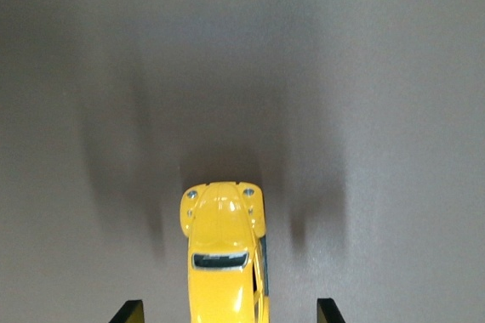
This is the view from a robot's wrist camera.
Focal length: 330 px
1. From the wrist cam's point of view, where is the car @ (225, 271) relative to the gripper's aim, horizontally and vertically? Measure in centimetres. Positive means right and up.
-0.1, 2.4
